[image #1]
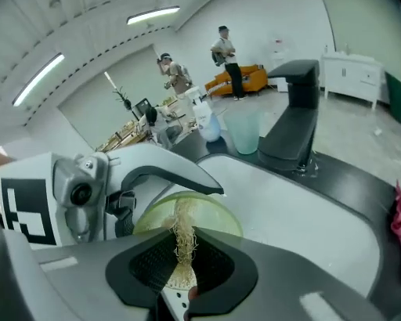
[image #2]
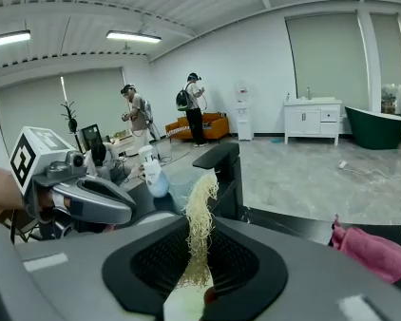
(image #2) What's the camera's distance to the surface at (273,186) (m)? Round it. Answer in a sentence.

The camera is separated from the surface at (273,186) by 1.5 m.

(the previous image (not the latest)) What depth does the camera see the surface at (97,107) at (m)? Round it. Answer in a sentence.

The estimated depth of the surface at (97,107) from the camera is 2.6 m.

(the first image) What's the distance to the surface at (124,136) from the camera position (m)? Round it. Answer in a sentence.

Looking through the camera, the surface at (124,136) is about 3.3 m away.

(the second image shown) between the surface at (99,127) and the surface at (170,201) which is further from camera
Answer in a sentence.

Measured from the camera, the farther of the surface at (99,127) and the surface at (170,201) is the surface at (99,127).

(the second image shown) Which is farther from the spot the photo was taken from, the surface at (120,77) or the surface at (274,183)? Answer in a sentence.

From the camera's viewpoint, the farther of the surface at (120,77) and the surface at (274,183) is the surface at (120,77).

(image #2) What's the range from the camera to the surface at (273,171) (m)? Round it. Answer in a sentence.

The surface at (273,171) lies at roughly 1.8 m from the camera.

